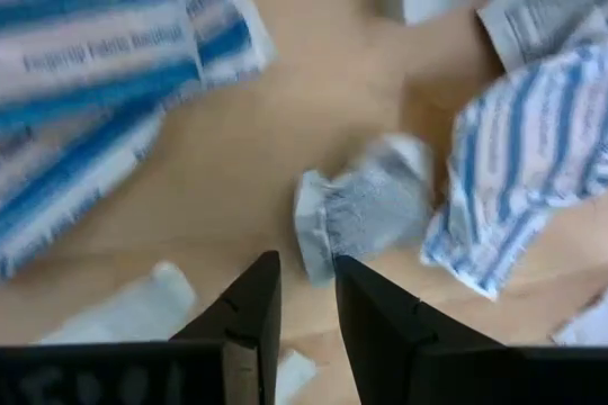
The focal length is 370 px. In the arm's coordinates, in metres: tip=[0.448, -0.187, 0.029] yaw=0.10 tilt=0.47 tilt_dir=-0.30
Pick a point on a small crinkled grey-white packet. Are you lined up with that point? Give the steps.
Small crinkled grey-white packet: at (366, 208)
Spot straight below the gripper: (309, 265)
Offset right in the image ≈ 0.018 m
Offset up in the image ≈ 0.016 m
Image right, in the arm's axes = (cos(yaw), sin(yaw)) = (cos(0.10), sin(0.10)) = (0.995, 0.100)
Image up, in the arm's axes = (-sin(yaw), cos(yaw)) = (-0.100, 0.995)
Move = offset right × image right + offset up × image up = 0.018 × (0.995, 0.100) + 0.016 × (-0.100, 0.995) = (0.016, 0.018) m
Goal = tip + move = (0.448, -0.187) + (0.016, 0.018) = (0.464, -0.169) m
Length of the move = √(0.016² + 0.018²) = 0.024 m
Lined up (within 0.02 m)? 0.024 ≥ 0.02, so no
